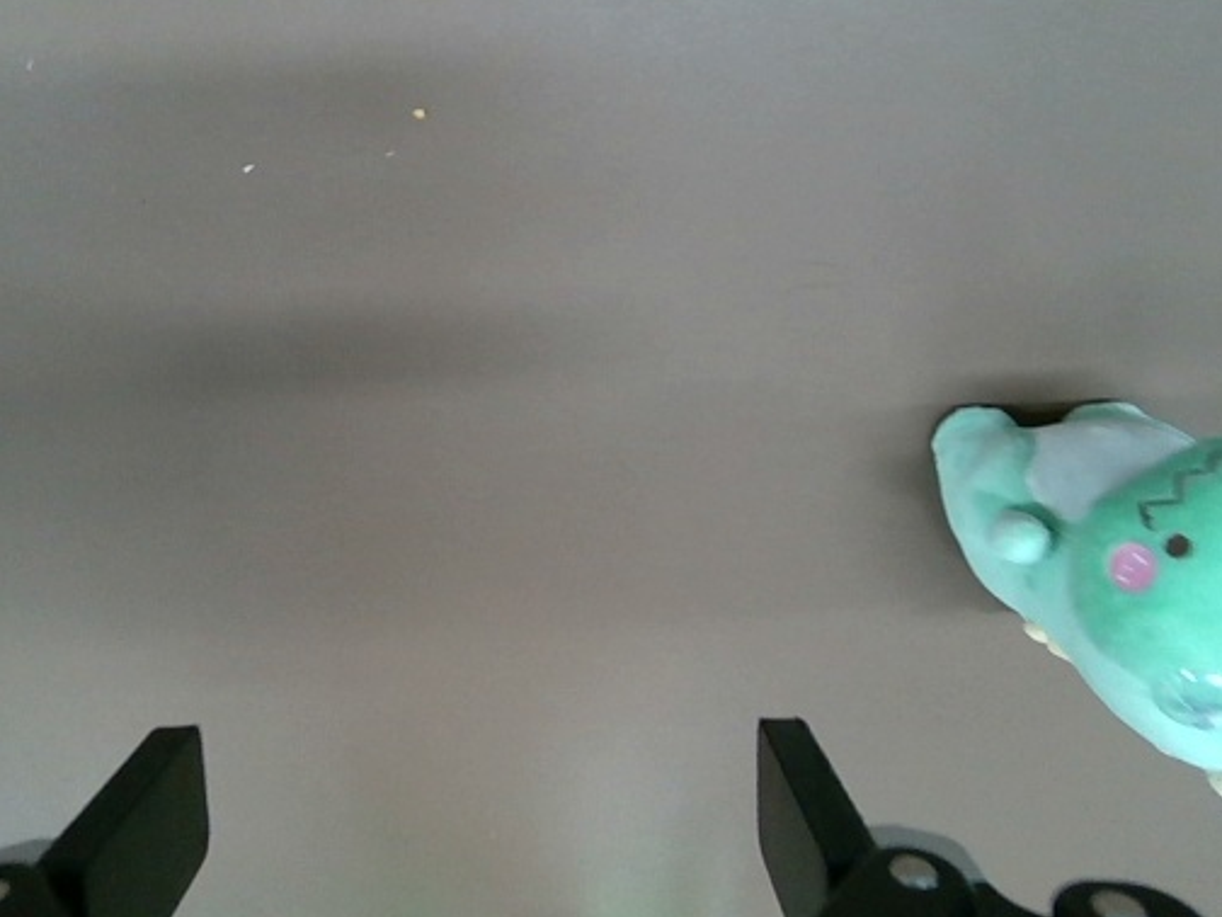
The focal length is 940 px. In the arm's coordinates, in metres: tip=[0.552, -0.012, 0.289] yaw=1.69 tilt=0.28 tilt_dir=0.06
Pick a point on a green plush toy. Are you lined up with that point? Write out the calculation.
Green plush toy: at (1157, 593)
Where the gripper would land: (523, 281)
Offset right in the image ≈ 0.225 m
Offset up in the image ≈ -0.072 m
Image right, in the arm's axes = (cos(yaw), sin(yaw)) = (cos(1.69), sin(1.69)) = (-0.119, 0.993)
Image up, in the arm's axes = (-sin(yaw), cos(yaw)) = (-0.993, -0.119)
Move = offset right × image right + offset up × image up = 0.225 × (-0.119, 0.993) + (-0.072) × (-0.993, -0.119) = (0.045, 0.232) m
New position = tip + move = (0.552, -0.012) + (0.045, 0.232) = (0.597, 0.220) m
Length of the move = √(0.045² + 0.232²) = 0.236 m
Lined up (within 0.02 m)? 0.236 ≥ 0.02, so no
